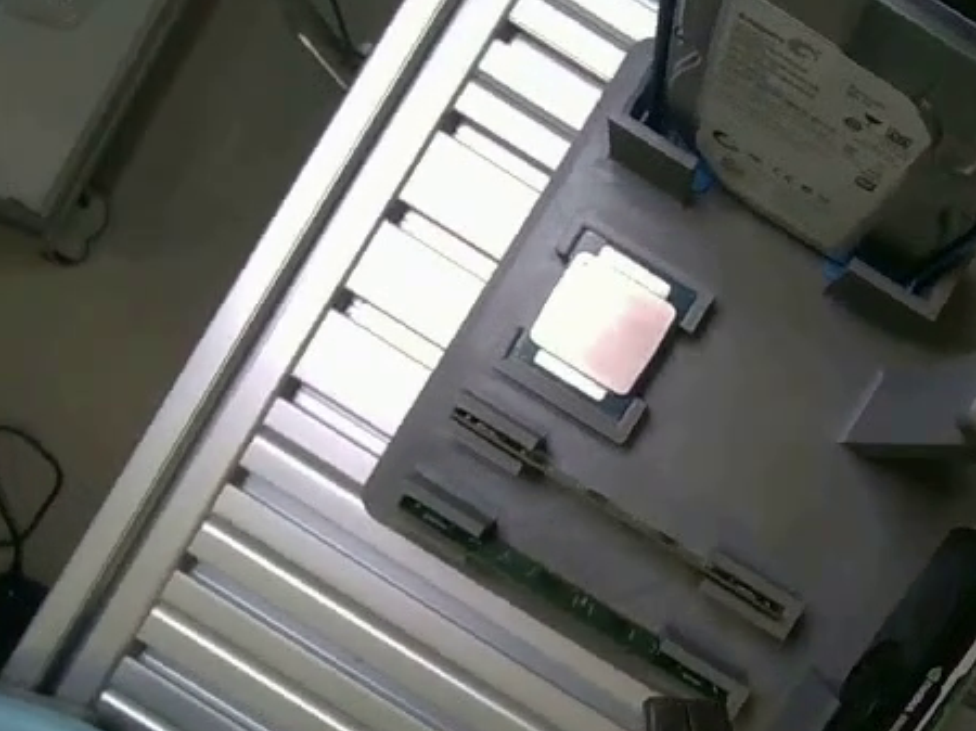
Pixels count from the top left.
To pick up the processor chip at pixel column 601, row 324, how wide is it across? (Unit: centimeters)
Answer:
4.2cm
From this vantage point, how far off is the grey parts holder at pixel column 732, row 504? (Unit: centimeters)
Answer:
The depth is 32.0cm.
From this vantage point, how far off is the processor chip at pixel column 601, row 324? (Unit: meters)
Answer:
The camera is 0.304m from the processor chip at pixel column 601, row 324.
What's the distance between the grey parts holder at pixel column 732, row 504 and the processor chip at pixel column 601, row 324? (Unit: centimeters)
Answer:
Around 8.2cm, point to point.
